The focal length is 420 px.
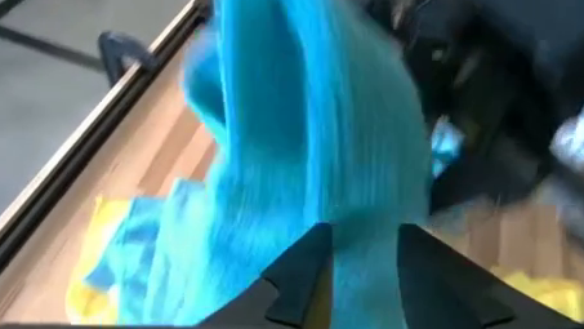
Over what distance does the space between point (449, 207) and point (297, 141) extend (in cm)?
6.9

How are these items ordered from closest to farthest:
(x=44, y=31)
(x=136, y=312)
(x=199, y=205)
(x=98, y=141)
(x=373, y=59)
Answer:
(x=373, y=59), (x=136, y=312), (x=199, y=205), (x=98, y=141), (x=44, y=31)

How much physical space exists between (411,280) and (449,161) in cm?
8.5

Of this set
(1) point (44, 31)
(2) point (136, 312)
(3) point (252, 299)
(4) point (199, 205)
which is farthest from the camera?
(1) point (44, 31)

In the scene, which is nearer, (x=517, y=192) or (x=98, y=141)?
(x=517, y=192)

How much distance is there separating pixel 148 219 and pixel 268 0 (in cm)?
39.2

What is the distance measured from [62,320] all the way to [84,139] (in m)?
0.23

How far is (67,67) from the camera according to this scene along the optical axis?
183.9cm

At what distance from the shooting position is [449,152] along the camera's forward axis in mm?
162

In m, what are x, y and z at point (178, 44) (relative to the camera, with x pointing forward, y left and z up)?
(0.692, 0.180, 0.192)

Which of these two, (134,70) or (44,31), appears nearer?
(134,70)

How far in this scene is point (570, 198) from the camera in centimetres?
15.2

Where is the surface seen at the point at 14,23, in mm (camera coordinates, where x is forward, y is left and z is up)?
(1971, 1220, 621)

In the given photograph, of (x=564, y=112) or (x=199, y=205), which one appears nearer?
(x=564, y=112)

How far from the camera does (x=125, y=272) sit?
0.44 m

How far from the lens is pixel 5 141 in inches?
62.71

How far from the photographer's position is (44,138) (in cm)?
161.2

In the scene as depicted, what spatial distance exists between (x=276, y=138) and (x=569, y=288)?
485 millimetres

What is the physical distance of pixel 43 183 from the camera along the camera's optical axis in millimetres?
513

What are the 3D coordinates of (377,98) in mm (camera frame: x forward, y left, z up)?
(135, -28, 21)

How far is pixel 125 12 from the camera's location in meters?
2.10

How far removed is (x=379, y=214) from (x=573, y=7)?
0.08 meters

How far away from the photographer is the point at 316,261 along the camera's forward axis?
0.265 ft
